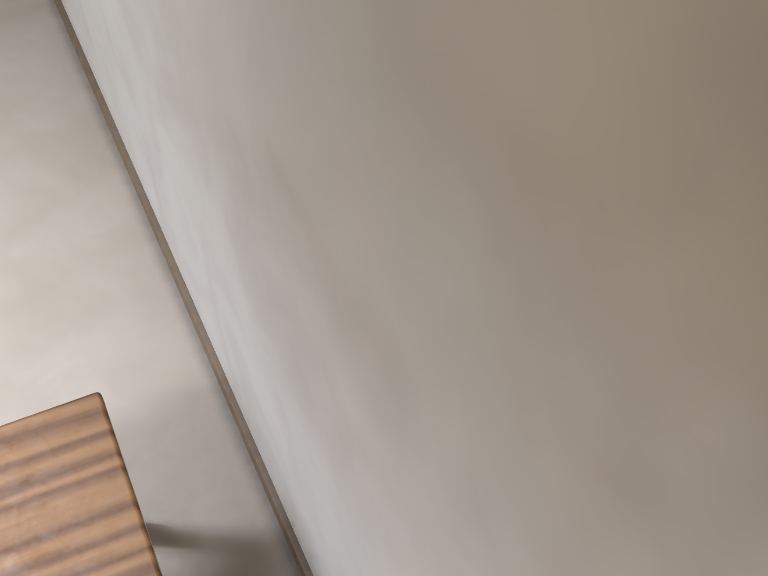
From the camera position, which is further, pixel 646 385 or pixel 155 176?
pixel 155 176

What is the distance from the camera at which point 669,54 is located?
14.83 inches

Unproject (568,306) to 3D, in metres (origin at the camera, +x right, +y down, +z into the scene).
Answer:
(0.137, 0.014, 0.527)

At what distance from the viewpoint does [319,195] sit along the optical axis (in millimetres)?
942

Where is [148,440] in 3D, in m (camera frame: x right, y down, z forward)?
(-0.736, 0.476, 2.217)

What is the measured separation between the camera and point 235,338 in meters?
1.899

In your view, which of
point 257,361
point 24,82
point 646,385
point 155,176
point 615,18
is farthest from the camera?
point 24,82

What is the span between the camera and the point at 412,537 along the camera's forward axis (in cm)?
104.9

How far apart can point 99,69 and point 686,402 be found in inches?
110.83

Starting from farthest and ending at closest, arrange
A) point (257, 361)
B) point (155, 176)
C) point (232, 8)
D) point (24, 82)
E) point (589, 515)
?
point (24, 82) > point (155, 176) > point (257, 361) > point (232, 8) > point (589, 515)

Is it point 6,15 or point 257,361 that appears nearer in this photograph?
point 257,361

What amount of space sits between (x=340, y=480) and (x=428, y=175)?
838 mm

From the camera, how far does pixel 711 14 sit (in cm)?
34.7

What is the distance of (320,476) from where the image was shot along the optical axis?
148.8 centimetres

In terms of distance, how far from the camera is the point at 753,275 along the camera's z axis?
14.69 inches

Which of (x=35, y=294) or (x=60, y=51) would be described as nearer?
(x=35, y=294)

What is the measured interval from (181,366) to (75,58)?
1.673 m

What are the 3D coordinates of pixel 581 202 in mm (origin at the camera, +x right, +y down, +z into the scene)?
(133, -57, 477)

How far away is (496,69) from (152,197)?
87.77 inches

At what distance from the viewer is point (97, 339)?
94.23 inches

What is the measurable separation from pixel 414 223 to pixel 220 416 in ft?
5.727

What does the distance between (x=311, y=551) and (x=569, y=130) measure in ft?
5.442

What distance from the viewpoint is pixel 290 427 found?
1.610 m
